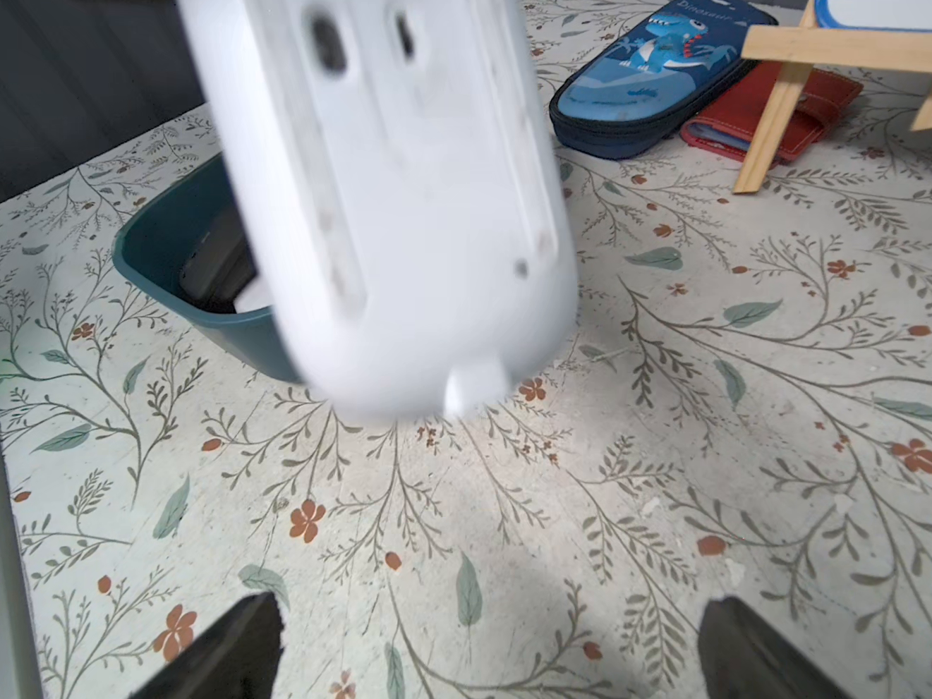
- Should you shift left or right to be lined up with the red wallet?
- right
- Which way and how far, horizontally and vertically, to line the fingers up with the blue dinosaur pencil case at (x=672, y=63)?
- right 13.1 centimetres, then up 10.9 centimetres
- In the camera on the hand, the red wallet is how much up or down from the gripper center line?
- up 6.8 centimetres
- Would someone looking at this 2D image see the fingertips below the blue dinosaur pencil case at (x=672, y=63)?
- yes
